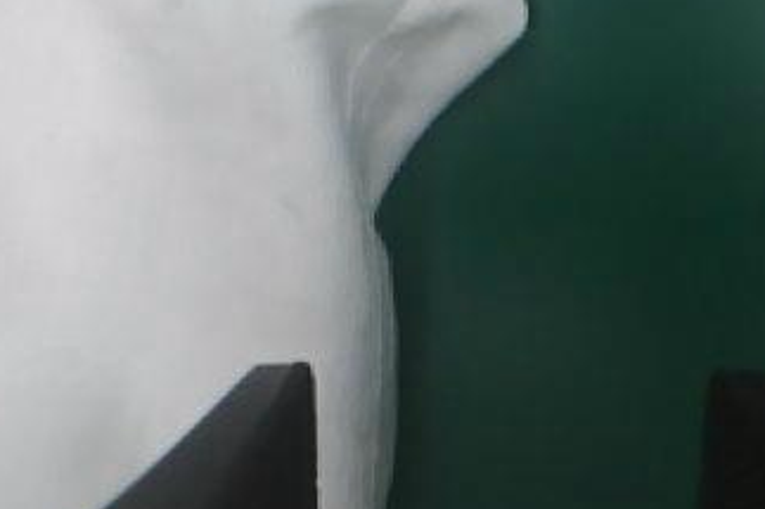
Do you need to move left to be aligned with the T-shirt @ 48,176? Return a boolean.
True
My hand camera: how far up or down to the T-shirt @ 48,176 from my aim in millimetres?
Up 7 mm.
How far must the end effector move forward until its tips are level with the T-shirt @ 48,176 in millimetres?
59 mm.
